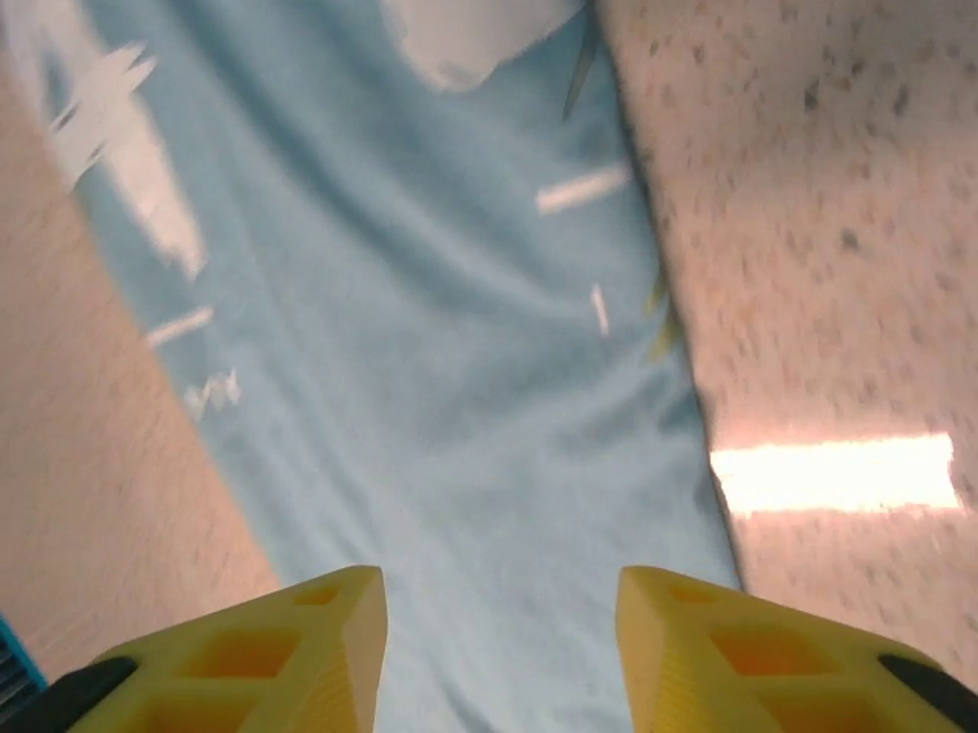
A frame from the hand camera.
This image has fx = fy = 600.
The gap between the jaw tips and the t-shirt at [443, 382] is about 11.0 cm.
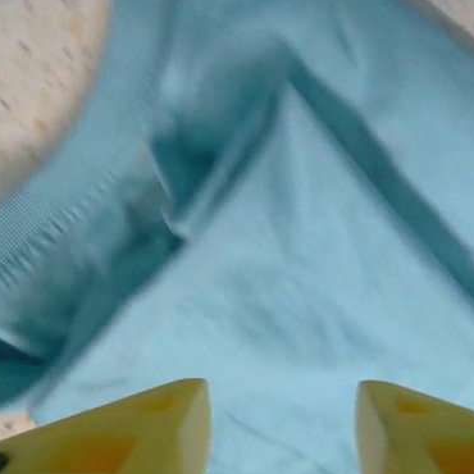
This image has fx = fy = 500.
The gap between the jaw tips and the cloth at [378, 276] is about 9.6 cm.
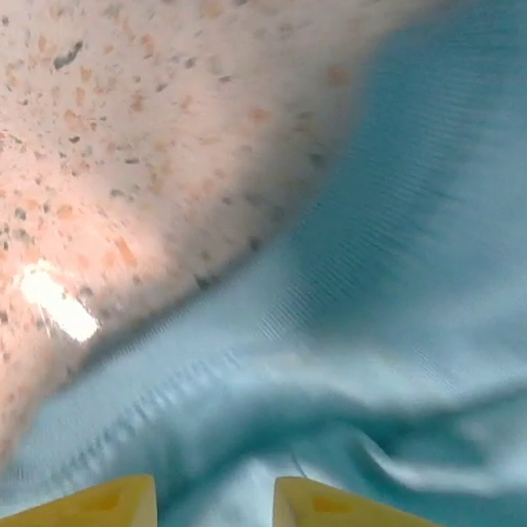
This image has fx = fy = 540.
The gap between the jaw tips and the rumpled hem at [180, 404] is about 5.1 cm.
